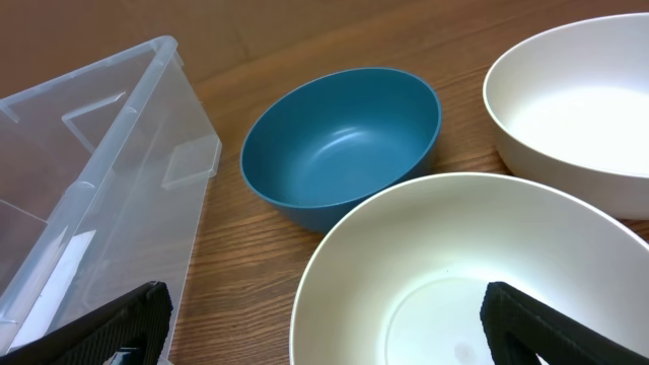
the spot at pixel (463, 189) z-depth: 19.9cm.
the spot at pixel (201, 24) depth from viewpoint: 54.7cm.
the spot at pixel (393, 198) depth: 20.7cm.
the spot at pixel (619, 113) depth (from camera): 25.7cm.
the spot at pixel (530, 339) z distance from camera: 7.2cm.
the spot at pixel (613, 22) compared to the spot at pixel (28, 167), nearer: The spot at pixel (613, 22).
